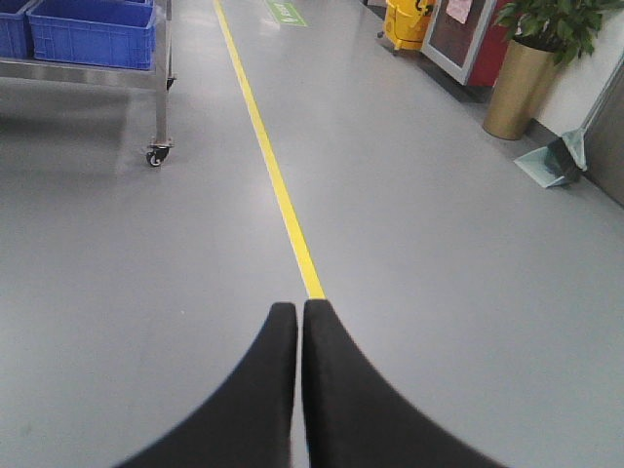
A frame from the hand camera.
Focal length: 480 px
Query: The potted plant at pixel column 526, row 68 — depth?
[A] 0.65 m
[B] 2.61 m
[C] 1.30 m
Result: B
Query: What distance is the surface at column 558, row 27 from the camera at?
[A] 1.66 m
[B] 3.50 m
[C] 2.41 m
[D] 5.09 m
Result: C
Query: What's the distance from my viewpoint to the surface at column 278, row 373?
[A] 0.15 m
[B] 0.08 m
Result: B
